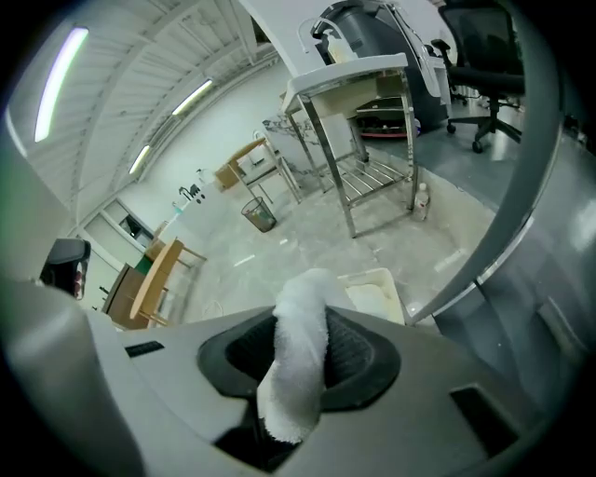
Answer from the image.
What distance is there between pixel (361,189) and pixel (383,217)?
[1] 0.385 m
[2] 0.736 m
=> [1]
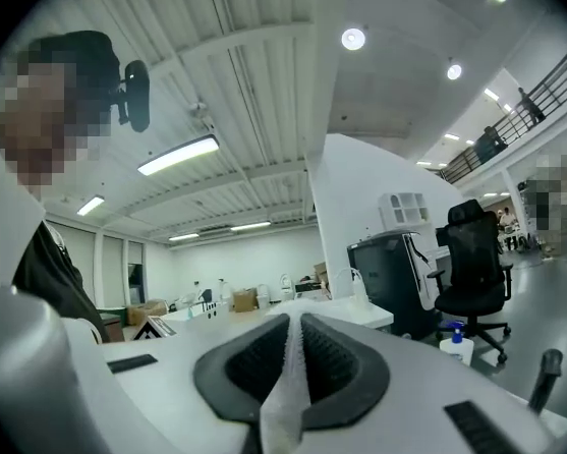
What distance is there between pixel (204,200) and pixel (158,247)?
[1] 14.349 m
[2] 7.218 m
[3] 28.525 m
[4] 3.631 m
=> [4]
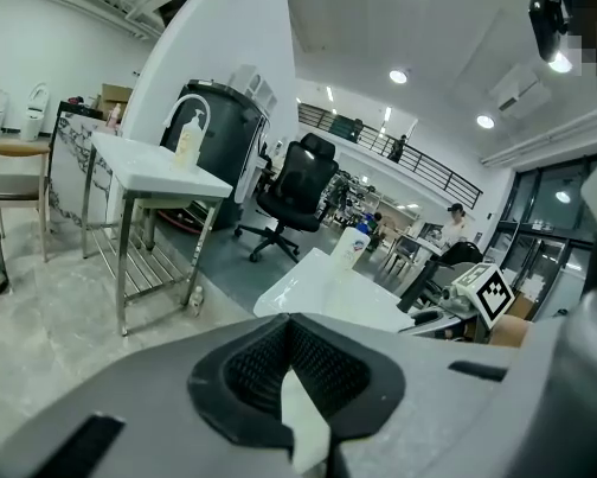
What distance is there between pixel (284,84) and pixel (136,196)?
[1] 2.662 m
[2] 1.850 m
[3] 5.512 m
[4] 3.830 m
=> [4]
